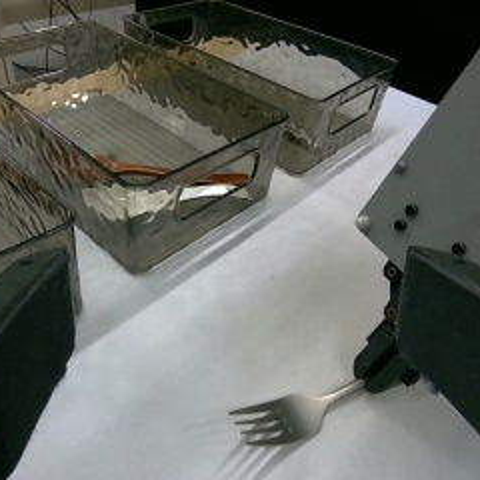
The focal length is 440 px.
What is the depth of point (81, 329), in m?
0.267
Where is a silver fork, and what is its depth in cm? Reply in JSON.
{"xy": [285, 423], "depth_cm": 23.4}
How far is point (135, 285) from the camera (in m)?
0.295
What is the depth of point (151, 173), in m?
0.371
